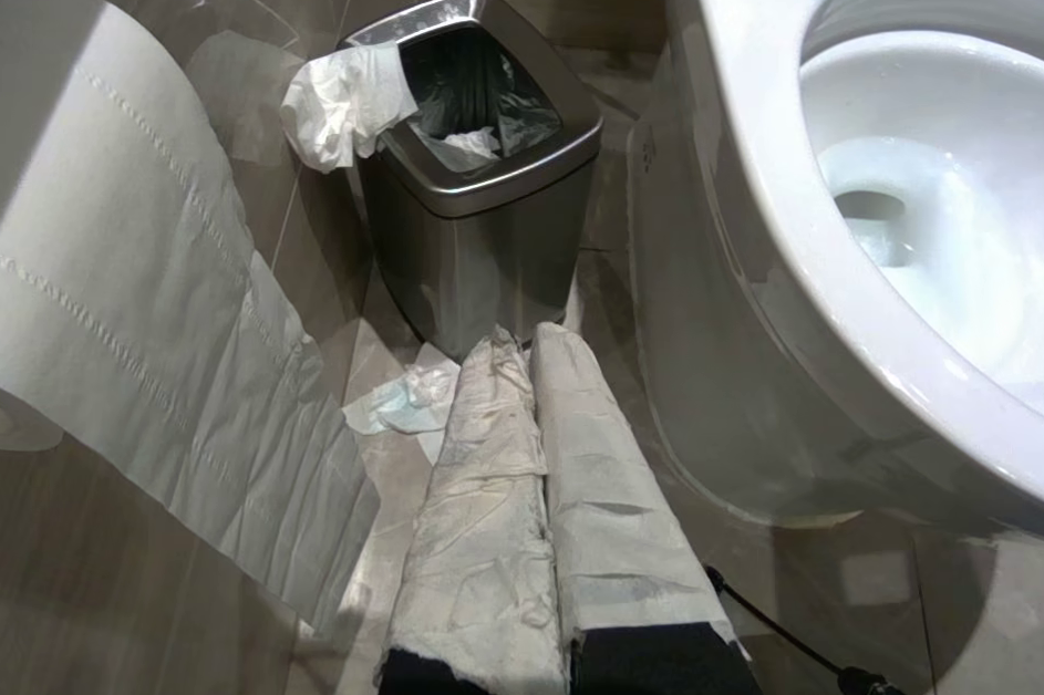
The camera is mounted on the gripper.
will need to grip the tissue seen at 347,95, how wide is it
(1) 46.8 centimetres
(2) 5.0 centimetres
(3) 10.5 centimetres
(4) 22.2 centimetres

3

